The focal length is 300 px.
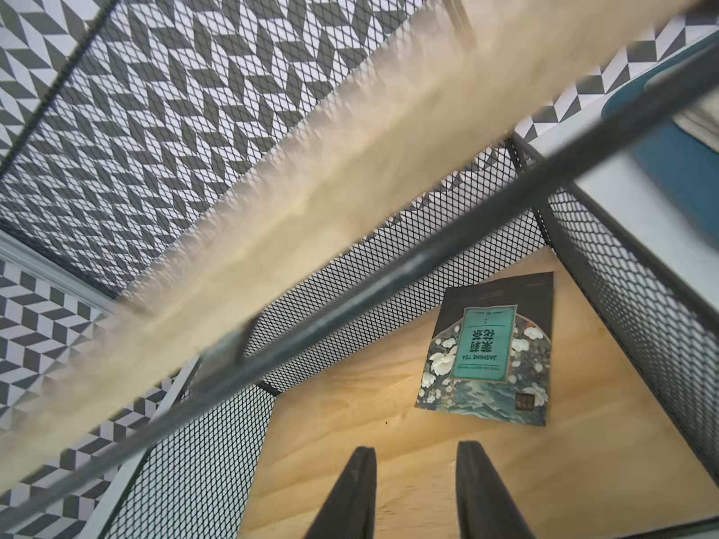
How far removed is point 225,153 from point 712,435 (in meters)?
0.466

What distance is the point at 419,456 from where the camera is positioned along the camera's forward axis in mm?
171

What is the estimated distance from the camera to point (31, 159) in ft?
1.465

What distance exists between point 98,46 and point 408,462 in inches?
18.64

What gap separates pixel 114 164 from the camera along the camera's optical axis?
1.445 ft

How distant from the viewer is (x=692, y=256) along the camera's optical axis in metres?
0.147

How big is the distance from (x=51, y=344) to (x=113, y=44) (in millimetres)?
469

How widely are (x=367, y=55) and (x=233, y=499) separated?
0.394 m

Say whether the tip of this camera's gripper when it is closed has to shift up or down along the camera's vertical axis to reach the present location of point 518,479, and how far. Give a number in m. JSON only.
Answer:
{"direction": "down", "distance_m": 0.040}

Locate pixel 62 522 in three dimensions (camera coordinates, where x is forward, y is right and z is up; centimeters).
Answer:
(43.1, -38.8, -31.0)

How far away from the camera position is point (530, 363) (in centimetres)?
16.3

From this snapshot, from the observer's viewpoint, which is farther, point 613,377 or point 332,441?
point 332,441

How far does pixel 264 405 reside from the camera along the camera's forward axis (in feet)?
0.969

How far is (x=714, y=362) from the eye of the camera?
6.2cm

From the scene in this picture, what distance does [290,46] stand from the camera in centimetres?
32.6

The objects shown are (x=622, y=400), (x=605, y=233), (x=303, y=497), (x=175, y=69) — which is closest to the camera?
(x=605, y=233)

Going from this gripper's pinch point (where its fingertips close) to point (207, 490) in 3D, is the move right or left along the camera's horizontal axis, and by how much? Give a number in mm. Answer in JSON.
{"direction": "left", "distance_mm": 121}

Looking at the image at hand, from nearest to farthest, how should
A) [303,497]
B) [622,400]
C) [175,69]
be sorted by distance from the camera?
[622,400]
[303,497]
[175,69]

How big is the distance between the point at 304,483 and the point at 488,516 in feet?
0.648

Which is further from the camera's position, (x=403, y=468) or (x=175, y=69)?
(x=175, y=69)

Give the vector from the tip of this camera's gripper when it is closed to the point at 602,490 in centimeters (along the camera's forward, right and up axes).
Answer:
(2.1, 9.1, -3.3)

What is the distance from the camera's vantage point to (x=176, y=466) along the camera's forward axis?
22.2 cm

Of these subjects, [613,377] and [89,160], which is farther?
[89,160]

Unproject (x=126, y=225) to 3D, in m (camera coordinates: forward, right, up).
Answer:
(0.511, -0.356, 0.063)

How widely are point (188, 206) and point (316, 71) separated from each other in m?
0.265

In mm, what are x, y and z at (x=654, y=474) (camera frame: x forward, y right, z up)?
(106, 118, -77)

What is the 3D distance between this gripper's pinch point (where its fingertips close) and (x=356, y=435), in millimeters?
133
